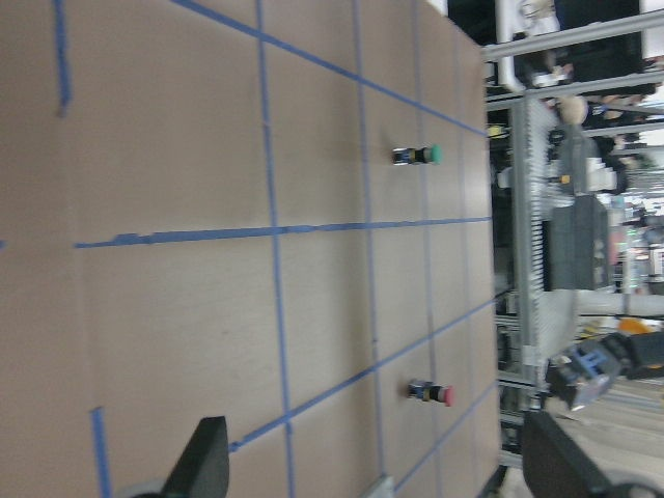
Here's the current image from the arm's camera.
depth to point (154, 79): 46.1 cm
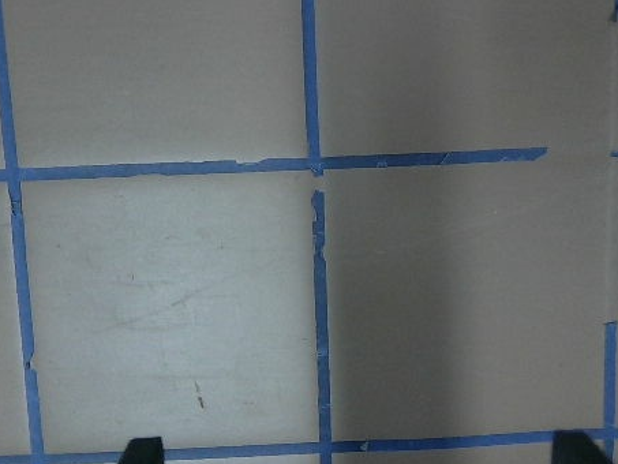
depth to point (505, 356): 53.4 cm
